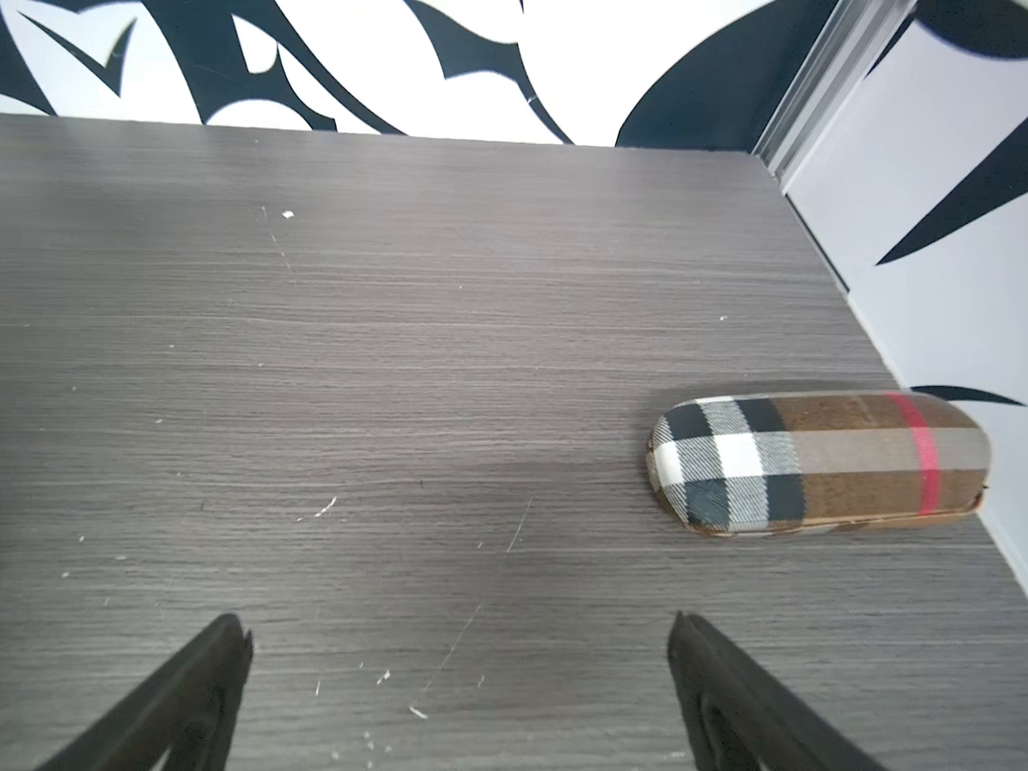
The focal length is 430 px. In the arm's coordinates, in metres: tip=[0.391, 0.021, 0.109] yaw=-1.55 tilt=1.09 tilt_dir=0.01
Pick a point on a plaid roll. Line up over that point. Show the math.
Plaid roll: at (843, 459)
Spot straight below the gripper: (473, 673)
Offset right in the picture ≈ 0.159 m
Offset up in the picture ≈ 0.073 m
Picture right, in the arm's axes = (cos(yaw), sin(yaw)) = (cos(-1.55), sin(-1.55)) = (0.021, -1.000)
Picture up, in the arm's axes = (-sin(yaw), cos(yaw)) = (1.000, 0.021)
Move = offset right × picture right + offset up × picture up = 0.159 × (0.021, -1.000) + 0.073 × (1.000, 0.021) = (0.076, -0.157) m
Goal = tip + move = (0.391, 0.021) + (0.076, -0.157) = (0.467, -0.136) m
Length of the move = √(0.076² + (-0.157)²) = 0.174 m
Lined up before moving (within 0.02 m)? 0.174 ≥ 0.02, so no
